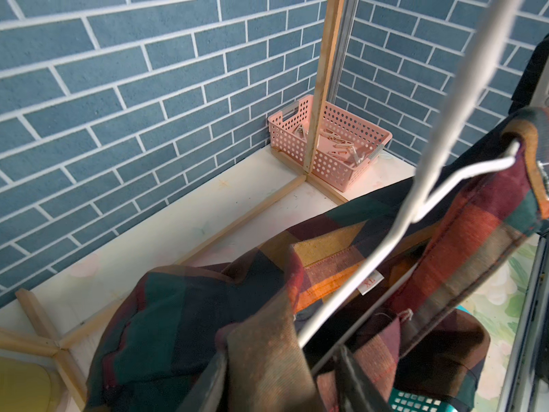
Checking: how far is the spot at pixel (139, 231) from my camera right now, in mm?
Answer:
507 mm
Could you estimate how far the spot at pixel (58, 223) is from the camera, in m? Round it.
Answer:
0.42 m
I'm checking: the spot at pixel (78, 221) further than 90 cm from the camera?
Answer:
nope
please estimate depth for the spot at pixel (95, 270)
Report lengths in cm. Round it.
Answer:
45 cm
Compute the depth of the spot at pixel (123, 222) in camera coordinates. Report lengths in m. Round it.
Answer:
0.51 m
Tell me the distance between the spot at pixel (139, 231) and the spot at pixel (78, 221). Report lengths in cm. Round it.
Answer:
10 cm
